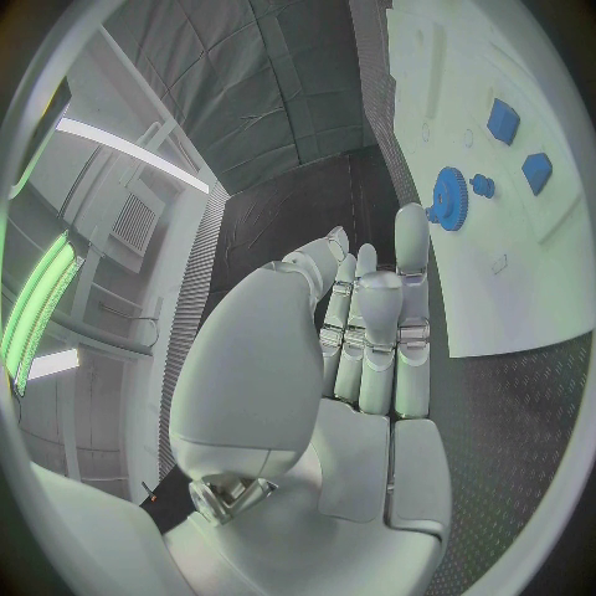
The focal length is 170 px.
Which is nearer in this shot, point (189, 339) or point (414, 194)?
point (414, 194)

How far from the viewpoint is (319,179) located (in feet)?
3.435

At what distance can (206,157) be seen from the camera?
44.61 inches

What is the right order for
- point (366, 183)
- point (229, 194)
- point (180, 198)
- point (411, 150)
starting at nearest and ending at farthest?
point (411, 150), point (366, 183), point (229, 194), point (180, 198)

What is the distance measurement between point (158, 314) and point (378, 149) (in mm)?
2300

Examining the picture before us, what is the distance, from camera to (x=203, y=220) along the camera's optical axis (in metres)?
1.545

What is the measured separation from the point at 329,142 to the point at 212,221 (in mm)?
1185

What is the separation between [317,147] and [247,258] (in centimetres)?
83.7

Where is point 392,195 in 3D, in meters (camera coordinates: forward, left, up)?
(0.797, -0.517, 0.471)

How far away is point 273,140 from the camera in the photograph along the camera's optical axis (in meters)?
1.042

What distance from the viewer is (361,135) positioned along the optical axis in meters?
0.927

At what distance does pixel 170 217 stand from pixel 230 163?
1.315 m

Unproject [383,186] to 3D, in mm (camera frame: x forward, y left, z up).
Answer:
(838, -482, 533)

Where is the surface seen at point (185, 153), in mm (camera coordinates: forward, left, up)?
(2029, 1931, 1974)

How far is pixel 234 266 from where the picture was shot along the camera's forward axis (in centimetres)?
111.9

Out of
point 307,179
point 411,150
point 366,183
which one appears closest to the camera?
point 411,150

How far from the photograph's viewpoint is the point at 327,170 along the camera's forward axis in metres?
1.047

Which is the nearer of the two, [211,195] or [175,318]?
[175,318]

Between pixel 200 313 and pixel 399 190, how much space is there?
1.311 metres

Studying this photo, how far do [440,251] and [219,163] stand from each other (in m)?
1.633

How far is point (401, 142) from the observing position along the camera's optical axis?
22.9 cm

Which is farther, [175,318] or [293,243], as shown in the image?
[175,318]

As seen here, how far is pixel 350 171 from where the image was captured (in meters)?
0.961
